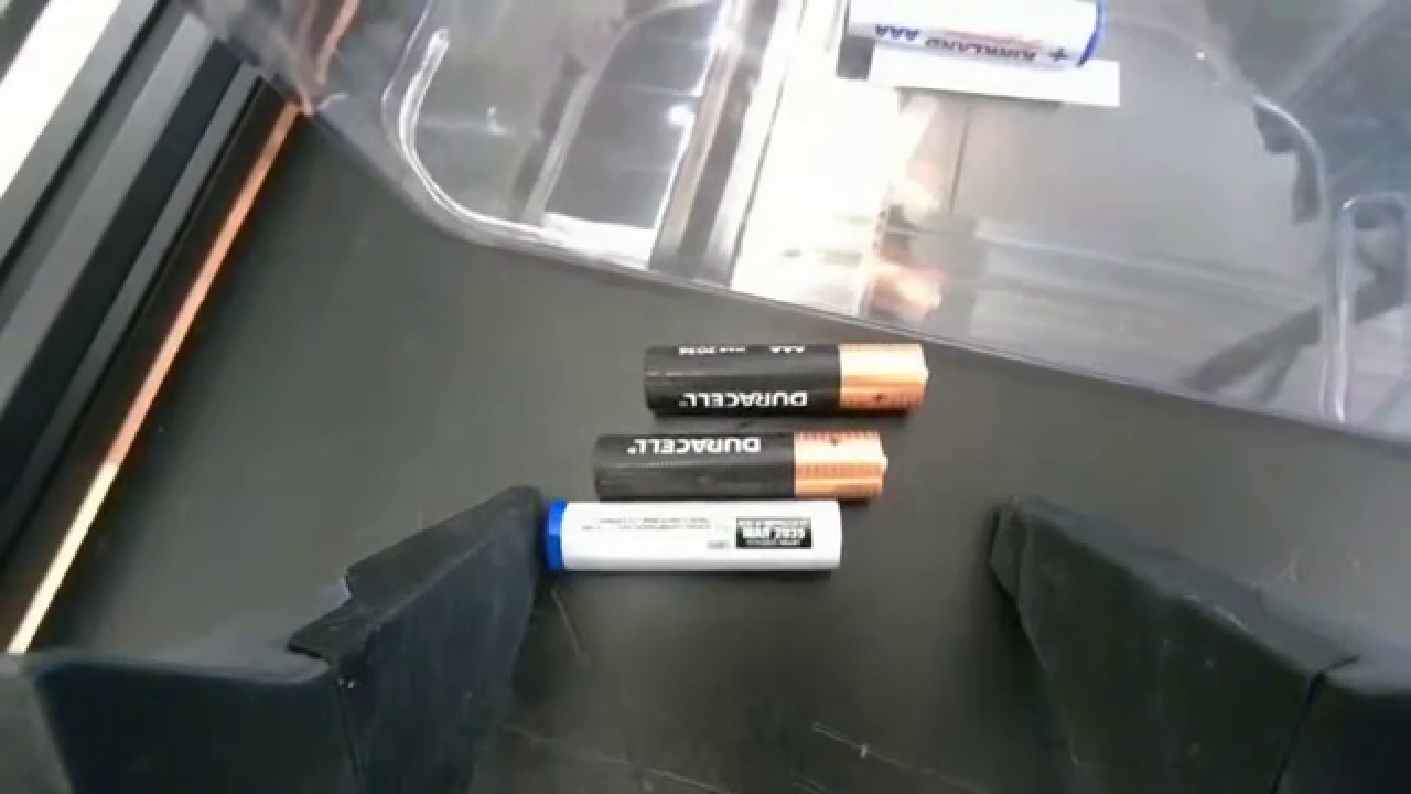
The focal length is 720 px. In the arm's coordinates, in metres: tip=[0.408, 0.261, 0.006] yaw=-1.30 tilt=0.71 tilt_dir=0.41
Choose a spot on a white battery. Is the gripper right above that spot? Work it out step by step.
White battery: at (693, 539)
Going straight down, the gripper lands at: (778, 529)
Offset right in the image ≈ -0.011 m
Offset up in the image ≈ -0.003 m
Image right, in the arm's axes = (cos(yaw), sin(yaw)) = (cos(-1.30), sin(-1.30)) = (0.267, -0.964)
Image up, in the arm's axes = (-sin(yaw), cos(yaw)) = (0.964, 0.267)
Move = offset right × image right + offset up × image up = -0.011 × (0.267, -0.964) + (-0.003) × (0.964, 0.267) = (-0.006, 0.010) m
New position = tip + move = (0.408, 0.261) + (-0.006, 0.010) = (0.402, 0.271) m
Length of the move = √((-0.006)² + 0.010²) = 0.012 m
Lined up (within 0.02 m)? 0.012 < 0.02, so yes
